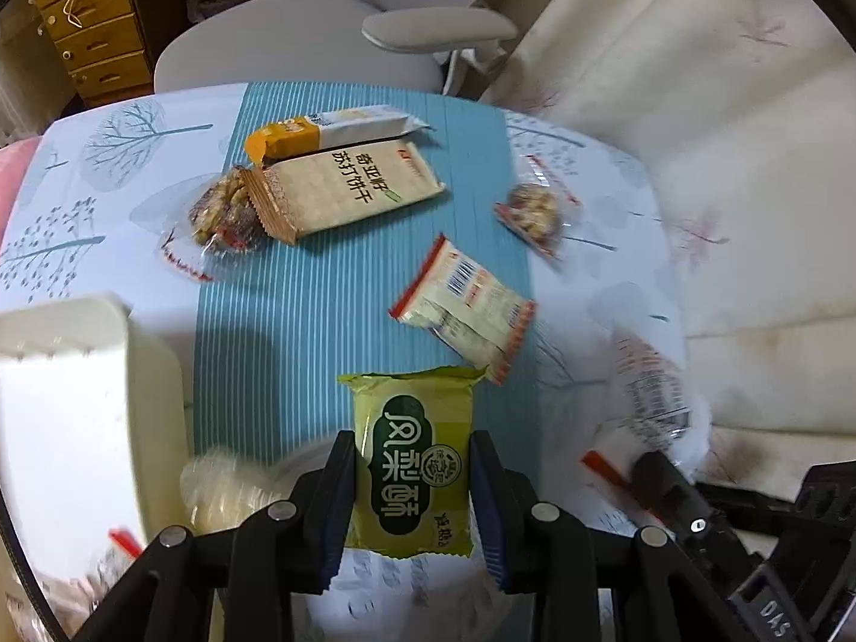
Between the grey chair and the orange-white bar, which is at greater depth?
the grey chair
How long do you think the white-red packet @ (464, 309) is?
0.082 m
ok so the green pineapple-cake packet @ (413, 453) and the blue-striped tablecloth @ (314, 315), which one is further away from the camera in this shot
the blue-striped tablecloth
